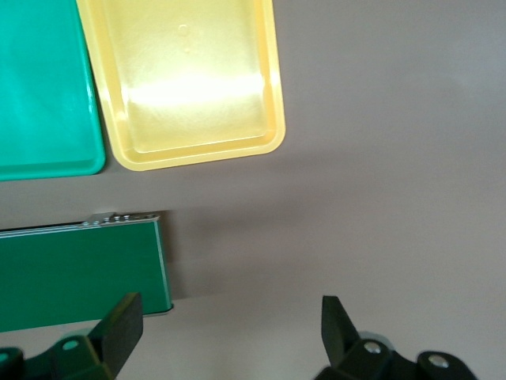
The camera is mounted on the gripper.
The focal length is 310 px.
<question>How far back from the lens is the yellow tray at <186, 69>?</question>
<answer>46.8 centimeters</answer>
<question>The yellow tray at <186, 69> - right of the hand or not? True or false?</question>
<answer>false</answer>
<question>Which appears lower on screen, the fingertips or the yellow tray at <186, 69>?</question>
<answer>the fingertips</answer>
